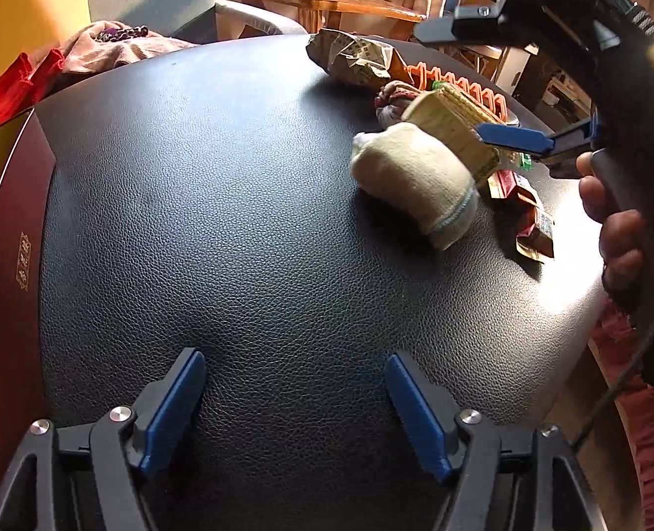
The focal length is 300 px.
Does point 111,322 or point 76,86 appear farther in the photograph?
point 76,86

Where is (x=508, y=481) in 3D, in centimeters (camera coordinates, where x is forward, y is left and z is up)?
(10.4, -9.6, -10.7)

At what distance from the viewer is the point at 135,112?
0.213m

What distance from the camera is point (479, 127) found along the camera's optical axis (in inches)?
7.47

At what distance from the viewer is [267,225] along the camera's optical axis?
163 mm

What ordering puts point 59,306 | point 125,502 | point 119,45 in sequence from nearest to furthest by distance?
point 125,502
point 59,306
point 119,45

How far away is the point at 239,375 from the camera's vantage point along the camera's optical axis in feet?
0.385

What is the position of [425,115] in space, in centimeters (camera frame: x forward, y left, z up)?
(17.6, -6.7, 9.9)

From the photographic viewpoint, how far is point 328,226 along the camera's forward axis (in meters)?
0.170

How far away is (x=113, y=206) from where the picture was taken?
0.500ft

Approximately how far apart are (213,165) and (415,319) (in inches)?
6.14

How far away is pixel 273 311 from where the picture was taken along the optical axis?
136mm

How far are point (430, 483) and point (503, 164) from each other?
0.245 m

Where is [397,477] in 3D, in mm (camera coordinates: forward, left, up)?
(104, -32, -89)

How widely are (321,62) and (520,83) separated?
7.380ft

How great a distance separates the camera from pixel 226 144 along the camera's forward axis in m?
0.198

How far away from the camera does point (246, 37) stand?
3.167 ft

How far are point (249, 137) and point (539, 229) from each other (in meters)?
0.220

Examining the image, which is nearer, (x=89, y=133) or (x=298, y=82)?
(x=89, y=133)

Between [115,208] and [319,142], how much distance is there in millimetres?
150

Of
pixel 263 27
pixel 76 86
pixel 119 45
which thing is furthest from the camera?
pixel 263 27

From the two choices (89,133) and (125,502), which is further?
(89,133)

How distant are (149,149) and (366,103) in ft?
0.667
